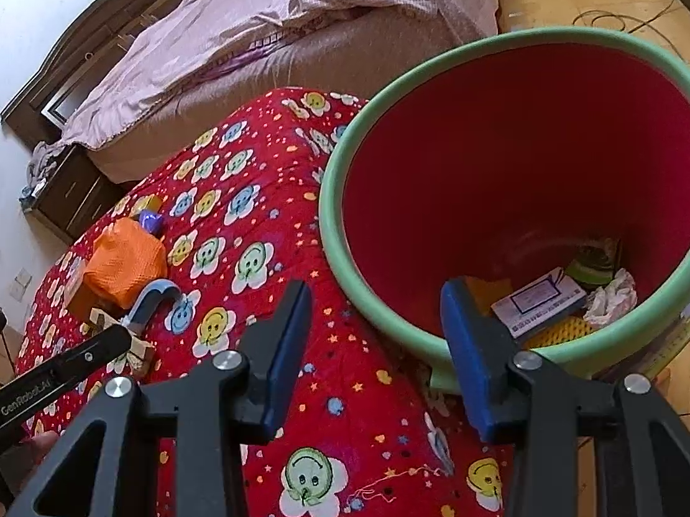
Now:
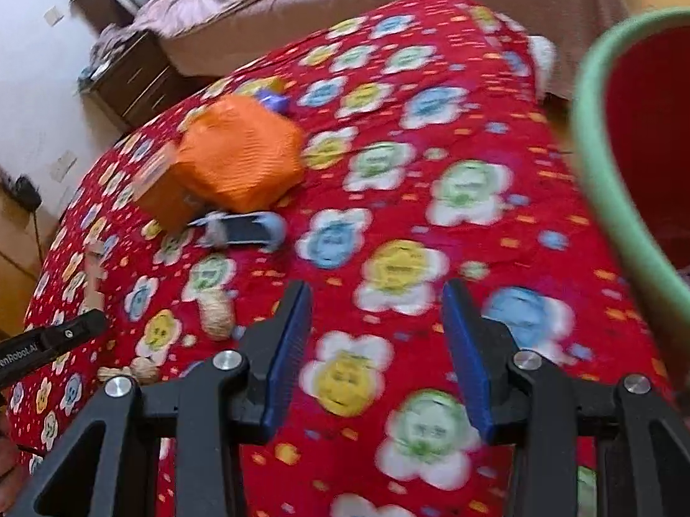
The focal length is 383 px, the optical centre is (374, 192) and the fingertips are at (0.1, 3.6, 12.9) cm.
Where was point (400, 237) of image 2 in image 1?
[215, 305]
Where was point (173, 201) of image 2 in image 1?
[90, 304]
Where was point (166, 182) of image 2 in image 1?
[81, 290]
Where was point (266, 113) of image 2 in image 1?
[140, 231]
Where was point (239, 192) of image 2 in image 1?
[122, 292]
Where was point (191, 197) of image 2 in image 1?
[101, 299]
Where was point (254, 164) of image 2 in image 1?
[131, 271]
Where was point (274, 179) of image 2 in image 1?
[144, 281]
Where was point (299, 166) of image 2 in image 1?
[163, 267]
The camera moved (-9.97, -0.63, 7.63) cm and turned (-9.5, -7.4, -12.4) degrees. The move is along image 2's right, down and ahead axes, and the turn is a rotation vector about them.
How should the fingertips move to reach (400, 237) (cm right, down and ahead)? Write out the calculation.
Same point in image 1: (215, 305)
Lens distortion: too large to triangulate
Depth ≈ 18.3 cm
Right of the camera = (x - centre x) · depth / focal length = (400 - 374) · 18.3 / 383 = 1.2 cm
Down from the camera = (y - centre y) · depth / focal length = (237 - 192) · 18.3 / 383 = 2.2 cm
From the fingertips = (right, down, depth) - fingertips = (1.2, 2.2, 18.3) - (0.1, 3.6, 12.9) = (1.1, -1.4, 5.4) cm
Between the fingers? no
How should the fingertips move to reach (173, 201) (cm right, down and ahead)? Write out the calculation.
Same point in image 1: (90, 304)
Lens distortion: too large to triangulate
Depth ≈ 24.2 cm
Right of the camera ≈ -14.0 cm
Down from the camera ≈ 0.6 cm
From the fingertips = (right, down, depth) - fingertips = (-14.0, 0.6, 24.2) - (0.1, 3.6, 12.9) = (-14.1, -3.0, 11.3) cm
Between the fingers? no
